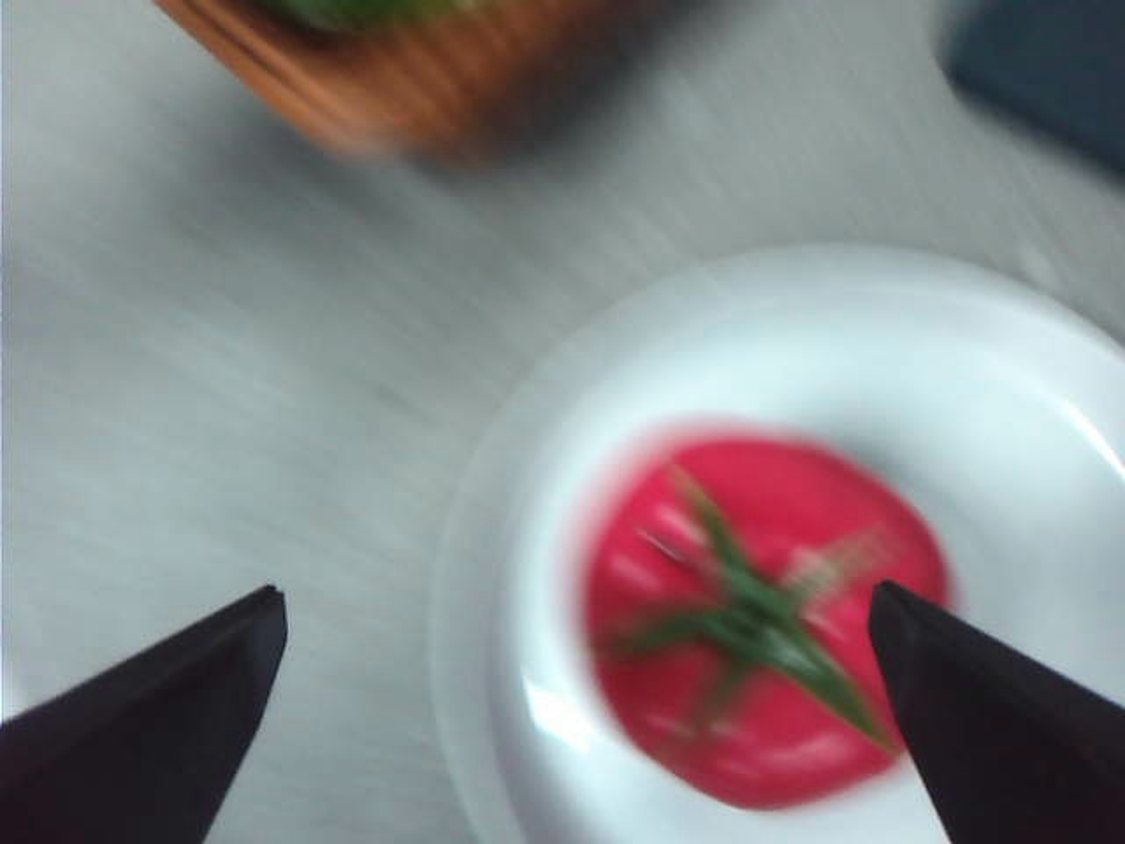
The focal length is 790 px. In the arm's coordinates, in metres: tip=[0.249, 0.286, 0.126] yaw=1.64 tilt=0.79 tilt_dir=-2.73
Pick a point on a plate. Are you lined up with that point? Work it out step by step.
Plate: at (958, 385)
Spot straight below the gripper: (693, 654)
Gap right in the image ≈ 0.073 m
Gap up in the image ≈ 0.066 m
Image right, in the arm's axes = (cos(yaw), sin(yaw)) = (cos(1.64), sin(1.64)) = (-0.069, 0.998)
Image up, in the arm's axes = (-sin(yaw), cos(yaw)) = (-0.998, -0.069)
Move = gap right × image right + gap up × image up = 0.073 × (-0.069, 0.998) + 0.066 × (-0.998, -0.069) = (-0.071, 0.068) m
Goal = tip + move = (0.249, 0.286) + (-0.071, 0.068) = (0.178, 0.354) m
Distance to move = √((-0.071)² + 0.068²) = 0.098 m
Lined up (within 0.02 m)? 0.098 ≥ 0.02, so no
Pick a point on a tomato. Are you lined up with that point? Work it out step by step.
Tomato: at (779, 748)
Spot straight below the gripper: (693, 654)
Gap right in the image ≈ 0.023 m
Gap up in the image ≈ -0.021 m
Image right, in the arm's axes = (cos(yaw), sin(yaw)) = (cos(1.64), sin(1.64)) = (-0.069, 0.998)
Image up, in the arm's axes = (-sin(yaw), cos(yaw)) = (-0.998, -0.069)
Move = gap right × image right + gap up × image up = 0.023 × (-0.069, 0.998) + (-0.021) × (-0.998, -0.069) = (0.019, 0.024) m
Goal = tip + move = (0.249, 0.286) + (0.019, 0.024) = (0.268, 0.310) m
Distance to move = √(0.019² + 0.024²) = 0.031 m
Lined up (within 0.02 m)? 0.031 ≥ 0.02, so no
